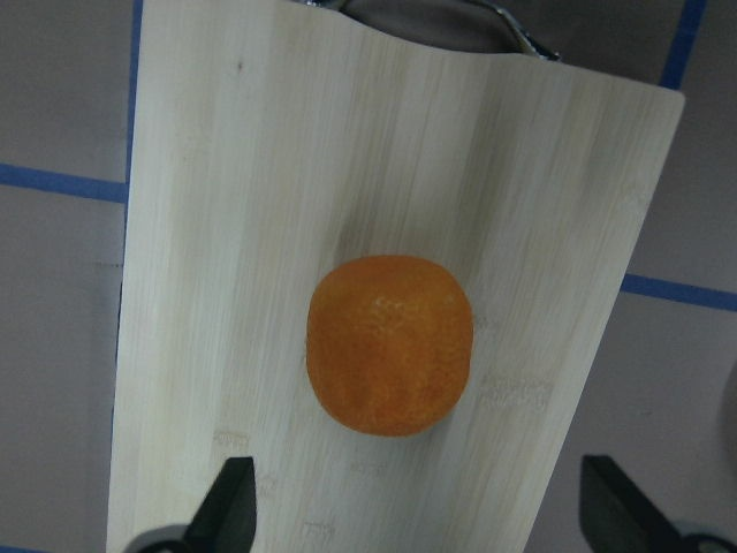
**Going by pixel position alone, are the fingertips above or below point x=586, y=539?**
The fingertips appear above point x=586, y=539 in the image.

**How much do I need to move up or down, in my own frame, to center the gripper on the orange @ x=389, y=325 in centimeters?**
Target offset 3.5 cm up.

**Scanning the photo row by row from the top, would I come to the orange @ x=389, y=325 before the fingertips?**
Yes.

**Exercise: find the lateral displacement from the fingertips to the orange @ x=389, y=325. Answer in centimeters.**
0.6 cm left to line up with the orange @ x=389, y=325.

